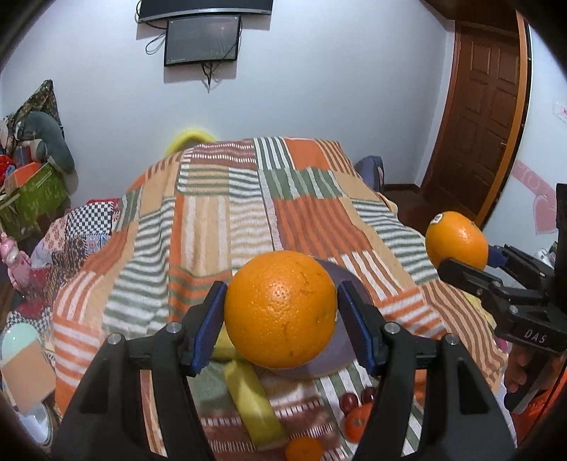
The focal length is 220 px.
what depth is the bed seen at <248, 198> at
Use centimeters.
~48.1 cm

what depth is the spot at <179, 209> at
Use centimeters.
~39.2 cm

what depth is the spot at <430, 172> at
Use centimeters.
~179.7 cm

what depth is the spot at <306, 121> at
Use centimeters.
~130.8 cm

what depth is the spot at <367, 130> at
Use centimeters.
~148.5 cm

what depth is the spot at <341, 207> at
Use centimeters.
~50.1 cm

